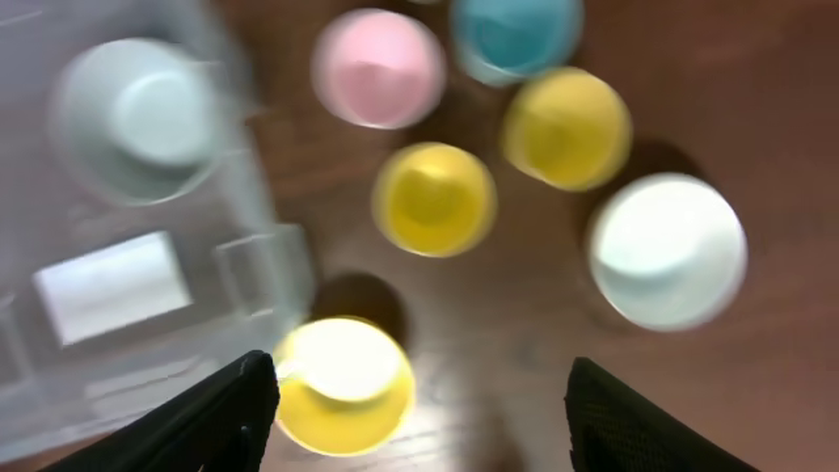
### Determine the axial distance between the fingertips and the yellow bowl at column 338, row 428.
Close to 20 cm.

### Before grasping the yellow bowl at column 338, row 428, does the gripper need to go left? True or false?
true

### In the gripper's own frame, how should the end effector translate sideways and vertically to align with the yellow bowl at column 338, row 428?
Go 7 cm left and 24 cm down.

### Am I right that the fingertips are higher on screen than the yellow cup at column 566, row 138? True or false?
False.

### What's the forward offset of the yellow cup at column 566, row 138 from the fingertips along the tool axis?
About 25 cm along the axis.

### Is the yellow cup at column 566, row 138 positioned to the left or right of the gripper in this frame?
That's right.

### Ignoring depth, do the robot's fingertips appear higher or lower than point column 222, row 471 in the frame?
In the frame, the robot's fingertips appear higher than point column 222, row 471.

